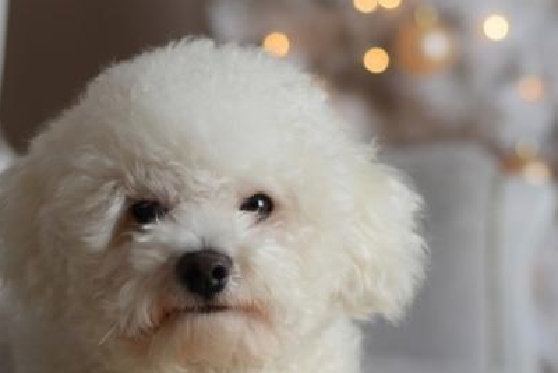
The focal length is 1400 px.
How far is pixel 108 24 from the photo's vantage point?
3.31 meters

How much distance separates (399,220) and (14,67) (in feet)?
6.24

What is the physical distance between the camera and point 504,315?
1.98m

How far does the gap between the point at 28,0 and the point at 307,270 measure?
203 cm

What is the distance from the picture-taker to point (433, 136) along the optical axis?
239cm

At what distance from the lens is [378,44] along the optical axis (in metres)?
2.45

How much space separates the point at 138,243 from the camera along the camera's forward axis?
1.03m

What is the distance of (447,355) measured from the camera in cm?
195

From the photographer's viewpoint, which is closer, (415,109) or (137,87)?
(137,87)

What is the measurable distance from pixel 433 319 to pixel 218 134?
0.95 m

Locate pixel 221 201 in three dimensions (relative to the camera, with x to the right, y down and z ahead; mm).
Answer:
(-44, 12, 1059)

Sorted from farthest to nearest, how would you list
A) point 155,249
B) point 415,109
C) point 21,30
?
point 21,30
point 415,109
point 155,249

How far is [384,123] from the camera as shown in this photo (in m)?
2.43

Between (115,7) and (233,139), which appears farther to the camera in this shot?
(115,7)

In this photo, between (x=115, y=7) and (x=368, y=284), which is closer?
(x=368, y=284)

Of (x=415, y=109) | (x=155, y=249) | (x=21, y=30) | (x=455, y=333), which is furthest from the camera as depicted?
(x=21, y=30)

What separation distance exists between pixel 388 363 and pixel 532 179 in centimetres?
46

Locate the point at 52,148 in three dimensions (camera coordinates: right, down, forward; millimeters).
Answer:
(-176, -29, 1094)

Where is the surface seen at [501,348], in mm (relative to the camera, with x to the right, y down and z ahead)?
(318, 231, 1982)

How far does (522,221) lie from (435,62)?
15.4 inches

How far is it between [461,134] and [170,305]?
4.67 feet

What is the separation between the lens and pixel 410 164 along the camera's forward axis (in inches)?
78.9

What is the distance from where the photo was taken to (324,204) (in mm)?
1084
